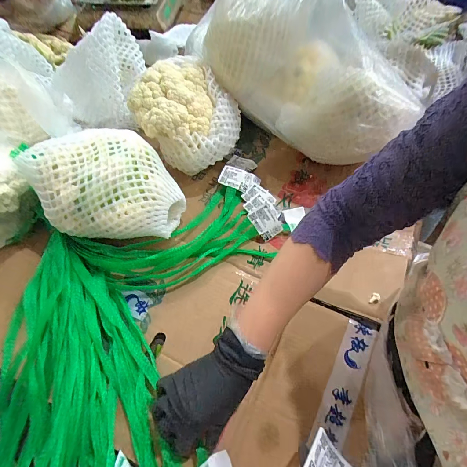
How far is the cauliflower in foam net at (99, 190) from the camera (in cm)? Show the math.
Edges: (30, 185), (179, 186)
Physical size ≈ 24.7 cm
Size in the image = √((179 - 30)² + (186 - 185)²) = 149 px
Focal length ≈ 280 px
Distance = focal length · physical size / size in the image = 280 · 24.7 / 149 = 46.4 cm
